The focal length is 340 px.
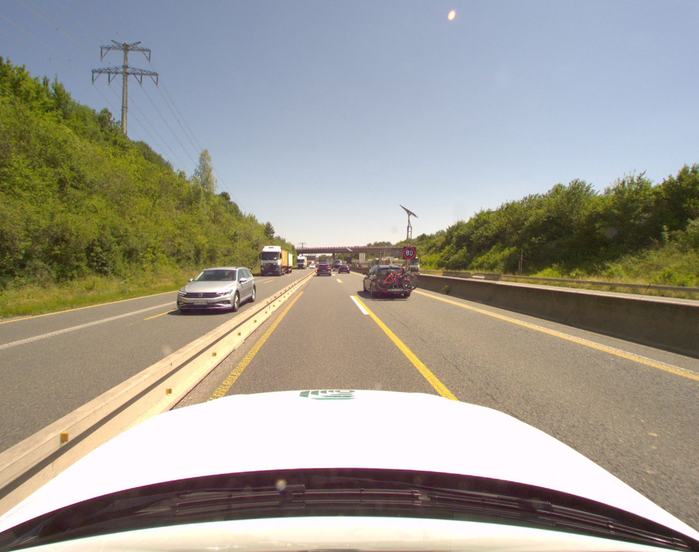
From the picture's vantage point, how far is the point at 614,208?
3942cm

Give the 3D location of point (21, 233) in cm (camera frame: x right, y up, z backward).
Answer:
(-1259, 159, -1206)

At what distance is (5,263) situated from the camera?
38.5 feet

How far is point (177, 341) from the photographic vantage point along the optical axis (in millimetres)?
6601

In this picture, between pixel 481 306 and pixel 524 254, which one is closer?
pixel 481 306

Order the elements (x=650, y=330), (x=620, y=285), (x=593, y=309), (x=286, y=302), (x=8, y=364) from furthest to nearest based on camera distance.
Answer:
(x=620, y=285) → (x=286, y=302) → (x=593, y=309) → (x=650, y=330) → (x=8, y=364)

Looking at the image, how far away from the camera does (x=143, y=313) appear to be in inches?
414

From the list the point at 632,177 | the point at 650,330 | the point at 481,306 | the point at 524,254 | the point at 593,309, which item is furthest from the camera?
the point at 524,254

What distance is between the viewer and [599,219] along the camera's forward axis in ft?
142

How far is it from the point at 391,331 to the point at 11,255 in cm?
1464

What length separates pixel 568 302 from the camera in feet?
29.9

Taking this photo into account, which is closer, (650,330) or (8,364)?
(8,364)

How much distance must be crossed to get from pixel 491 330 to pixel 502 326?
0.76m

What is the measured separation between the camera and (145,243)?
2279 cm

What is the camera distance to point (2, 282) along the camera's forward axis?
12.0 metres

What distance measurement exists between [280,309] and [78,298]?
27.6 ft

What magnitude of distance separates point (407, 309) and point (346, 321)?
3.05 meters

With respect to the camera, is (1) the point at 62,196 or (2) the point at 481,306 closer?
(2) the point at 481,306

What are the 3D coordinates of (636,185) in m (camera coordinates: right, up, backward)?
(30.09, 9.48, -38.23)

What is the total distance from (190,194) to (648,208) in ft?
172

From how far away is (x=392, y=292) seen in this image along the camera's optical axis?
44.7 ft

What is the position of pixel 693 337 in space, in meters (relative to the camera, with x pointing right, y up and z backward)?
(5.65, -0.98, -6.18)

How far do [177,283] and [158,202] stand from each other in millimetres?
10167
